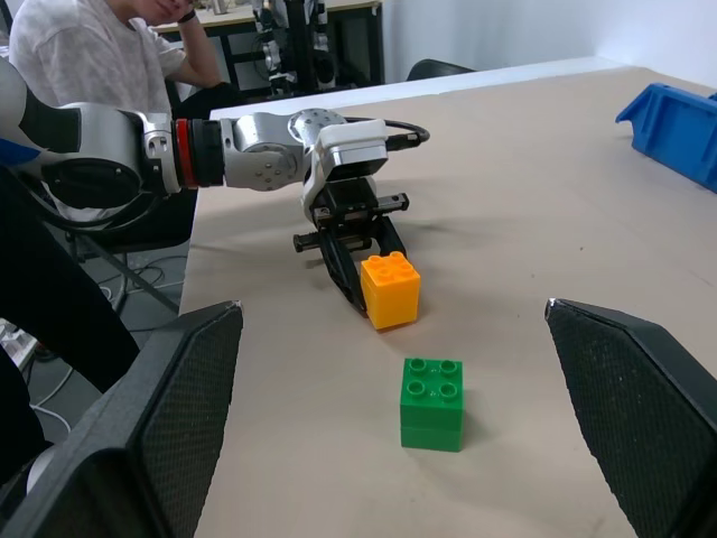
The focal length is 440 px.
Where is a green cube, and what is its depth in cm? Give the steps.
Pixel: (431, 402)
Opposite edges: (432, 359), (432, 450)
Size in pixels = 450 - 359 = 91 px
True size ≈ 4.6 cm
Depth = focal length · true size / size in pixels = 440 · 4.6 / 91 = 22.2 cm
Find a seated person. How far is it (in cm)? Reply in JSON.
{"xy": [101, 55], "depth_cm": 86.1}
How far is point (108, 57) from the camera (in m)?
0.867
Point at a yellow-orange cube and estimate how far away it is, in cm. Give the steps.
Pixel: (391, 289)
Opposite edges: (385, 255), (400, 325)
Size in pixels = √((400 - 385)² + (325 - 255)²) = 72 px
True size ≈ 4.9 cm
Depth = focal length · true size / size in pixels = 440 · 4.9 / 72 = 29.9 cm
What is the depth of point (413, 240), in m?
0.390
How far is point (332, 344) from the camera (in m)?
0.295
